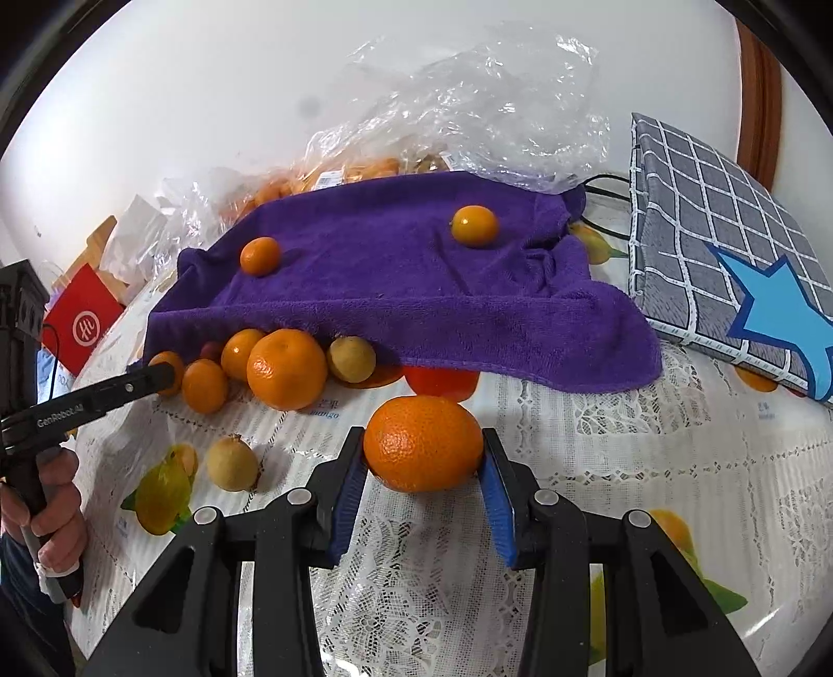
### how wide the orange @ (423, 442) is? Measure in centimeters. Tell me briefly.
Just about 3.9 centimeters.

### Of the purple towel and the grey checked cushion, which lies nearer to the camera? Answer in a sentence.
The grey checked cushion sits closer.

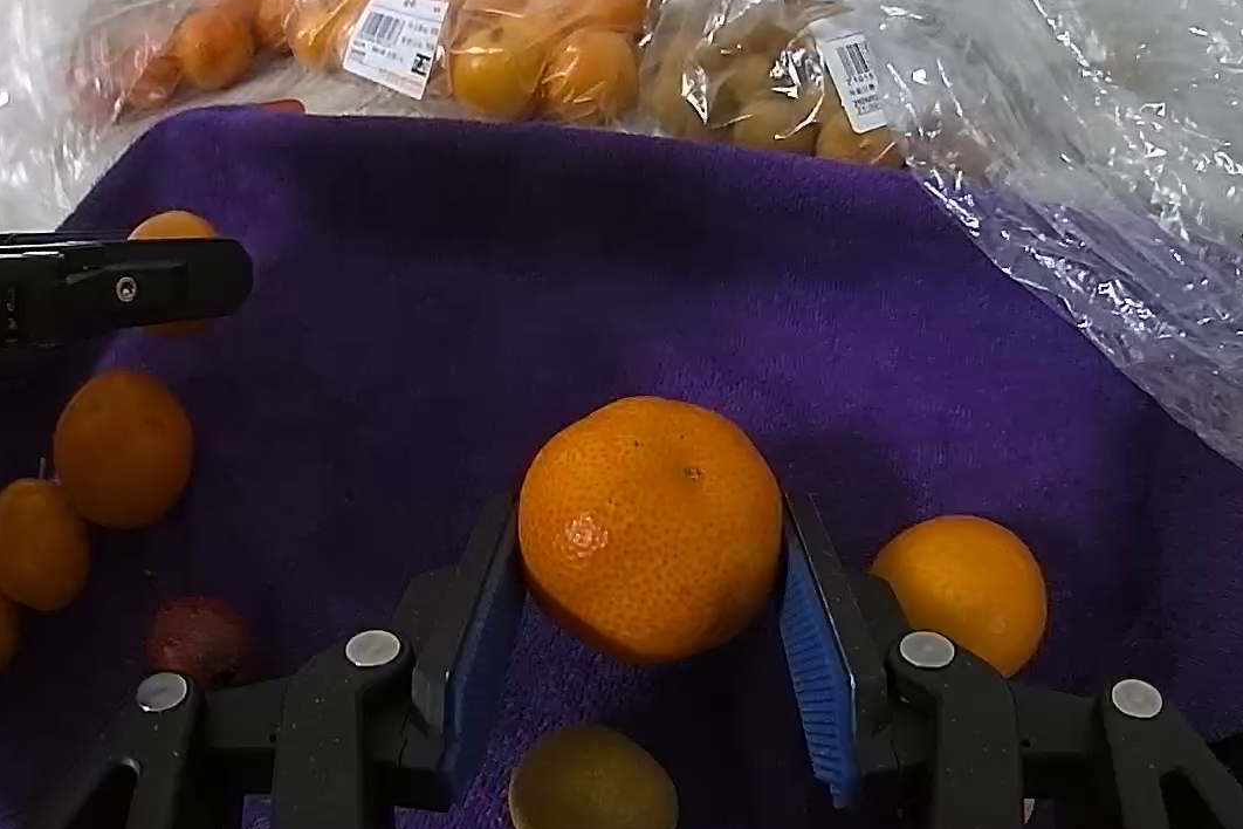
### Of the orange @ (651, 501) and the tangerine @ (124, 438), which lies nearer to the camera? Answer in a sentence.
The orange sits closer.

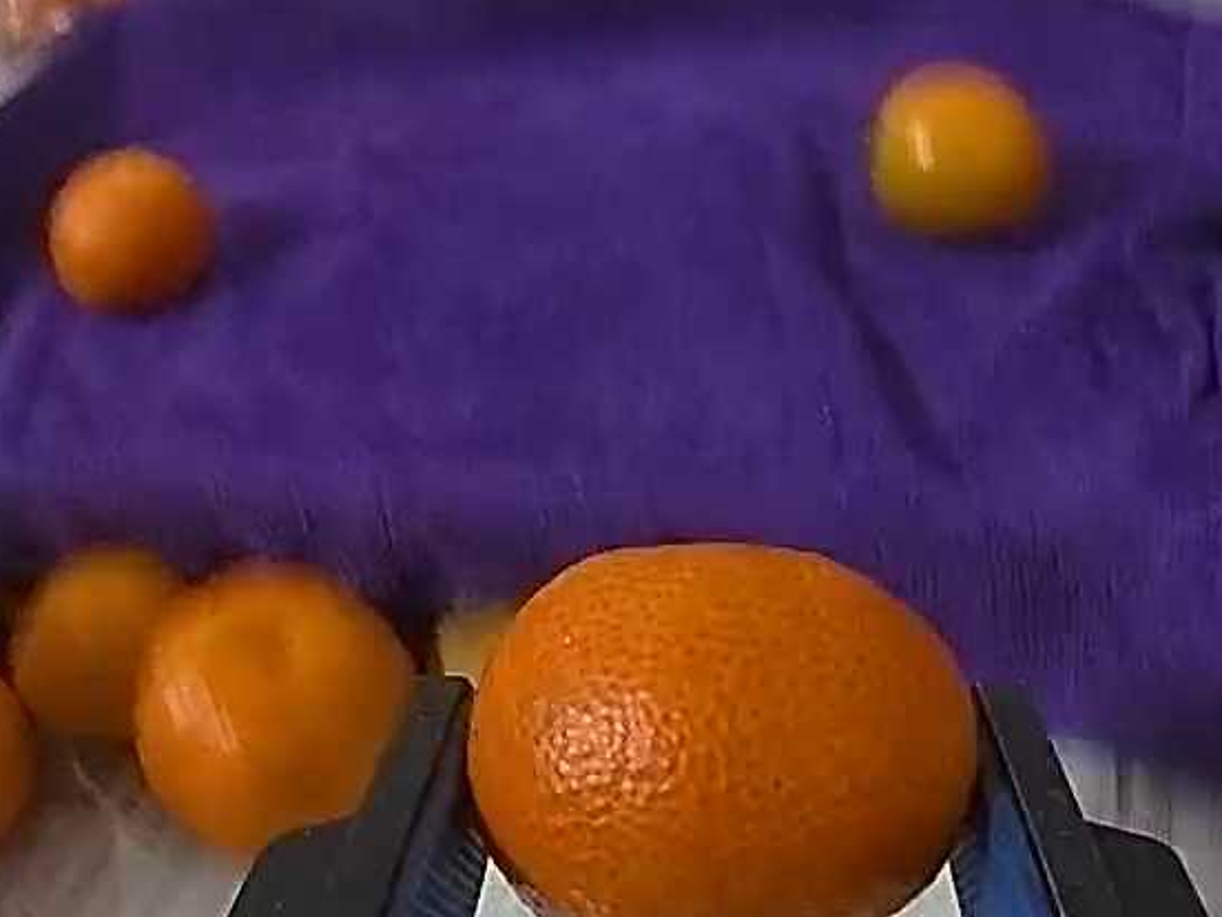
### Of the orange @ (722, 745) and the small tan-yellow round fruit @ (957, 156), which lies nearer to the camera? Answer in a sentence.
The orange sits closer.

